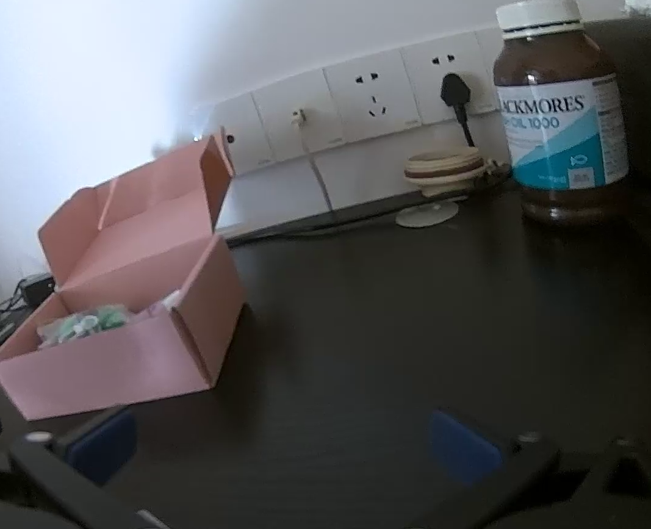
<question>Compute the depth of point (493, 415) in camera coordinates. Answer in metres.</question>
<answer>about 0.175 m</answer>
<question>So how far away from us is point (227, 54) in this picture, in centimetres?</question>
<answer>about 46.2 cm</answer>
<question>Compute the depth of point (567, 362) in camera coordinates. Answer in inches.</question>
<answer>about 7.3 in</answer>
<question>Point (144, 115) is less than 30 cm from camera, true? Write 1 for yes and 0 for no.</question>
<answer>0</answer>
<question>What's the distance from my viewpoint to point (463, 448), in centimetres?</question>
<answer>about 10.3 cm</answer>
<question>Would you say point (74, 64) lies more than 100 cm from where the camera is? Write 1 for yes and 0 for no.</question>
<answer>0</answer>
